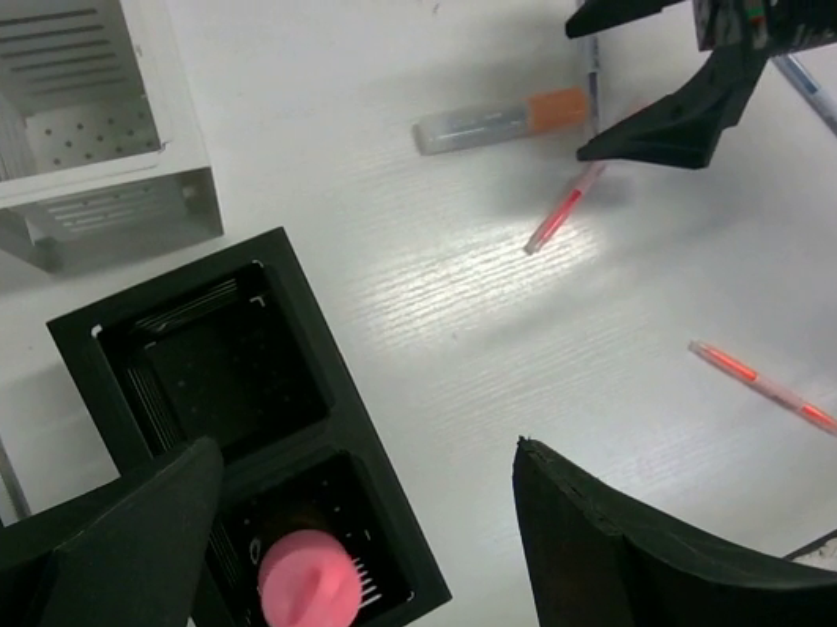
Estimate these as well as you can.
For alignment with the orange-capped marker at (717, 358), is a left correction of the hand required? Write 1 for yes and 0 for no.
0
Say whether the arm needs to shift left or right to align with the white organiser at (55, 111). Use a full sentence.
With respect to the fingers, the white organiser at (55, 111) is located on the left.
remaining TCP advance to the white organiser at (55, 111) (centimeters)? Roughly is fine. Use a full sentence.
Ignoring sideways offset, the white organiser at (55, 111) is ahead of the fingertips along the gripper's pointing direction by 26 cm.
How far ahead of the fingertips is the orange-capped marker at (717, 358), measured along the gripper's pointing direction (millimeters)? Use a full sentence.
Looking down the gripper's axis, the fingertips are behind the orange-capped marker at (717, 358) by 222 mm.
